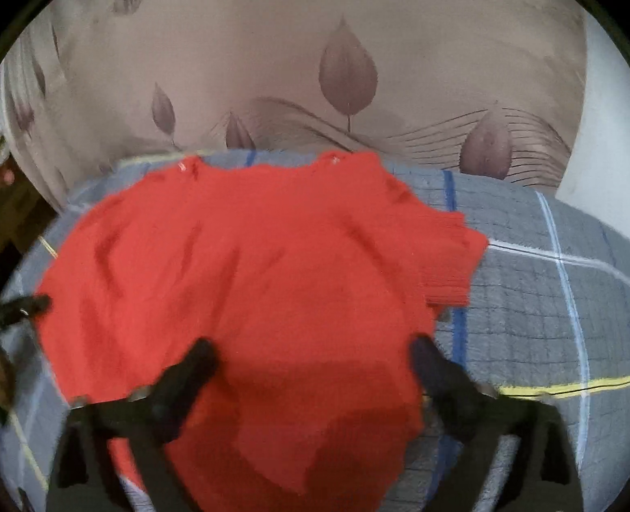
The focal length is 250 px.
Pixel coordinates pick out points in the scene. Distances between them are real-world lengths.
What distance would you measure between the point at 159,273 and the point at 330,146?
0.202m

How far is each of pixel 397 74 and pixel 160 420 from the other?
258mm

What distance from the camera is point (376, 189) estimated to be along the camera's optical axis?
16.6 cm

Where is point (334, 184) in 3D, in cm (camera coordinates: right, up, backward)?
(1.5, 5.4, -18.4)

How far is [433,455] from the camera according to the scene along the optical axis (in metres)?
0.077

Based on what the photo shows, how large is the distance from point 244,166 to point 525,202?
29.2cm

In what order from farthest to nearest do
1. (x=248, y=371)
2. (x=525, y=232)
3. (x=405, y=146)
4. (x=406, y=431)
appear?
(x=405, y=146) > (x=525, y=232) > (x=248, y=371) > (x=406, y=431)

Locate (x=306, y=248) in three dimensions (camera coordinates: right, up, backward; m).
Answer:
(-0.005, 0.004, -0.135)

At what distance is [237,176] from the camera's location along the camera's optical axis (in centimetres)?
23.9

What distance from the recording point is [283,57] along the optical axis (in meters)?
0.179

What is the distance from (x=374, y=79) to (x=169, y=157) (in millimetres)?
314

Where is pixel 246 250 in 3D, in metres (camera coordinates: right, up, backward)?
(-0.039, 0.003, -0.139)

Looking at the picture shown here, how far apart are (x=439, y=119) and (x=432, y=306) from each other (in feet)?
0.572

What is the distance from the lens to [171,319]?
12.1cm

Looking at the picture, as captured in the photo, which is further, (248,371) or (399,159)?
(399,159)

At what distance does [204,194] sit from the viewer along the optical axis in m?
0.213

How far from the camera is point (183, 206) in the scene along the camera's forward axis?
0.654 feet

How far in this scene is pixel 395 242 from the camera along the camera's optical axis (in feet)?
0.421

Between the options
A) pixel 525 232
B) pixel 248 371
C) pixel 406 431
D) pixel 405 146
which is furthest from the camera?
pixel 405 146

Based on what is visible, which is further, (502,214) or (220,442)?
(502,214)

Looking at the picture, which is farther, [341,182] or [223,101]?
[223,101]

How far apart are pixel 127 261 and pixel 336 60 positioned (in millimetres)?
239

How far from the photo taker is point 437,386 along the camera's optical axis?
70 millimetres
